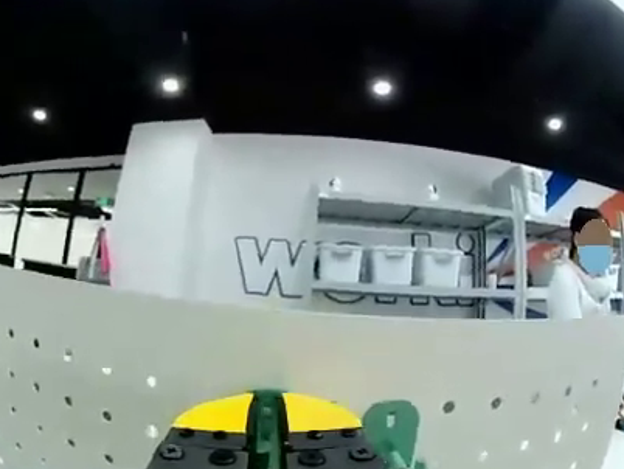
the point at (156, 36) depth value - 210 centimetres
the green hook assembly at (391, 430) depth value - 12 centimetres
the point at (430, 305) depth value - 249 centimetres
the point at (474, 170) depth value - 280 centimetres
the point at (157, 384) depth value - 12 centimetres
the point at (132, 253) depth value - 228 centimetres
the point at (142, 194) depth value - 239 centimetres
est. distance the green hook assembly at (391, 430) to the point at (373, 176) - 273 centimetres
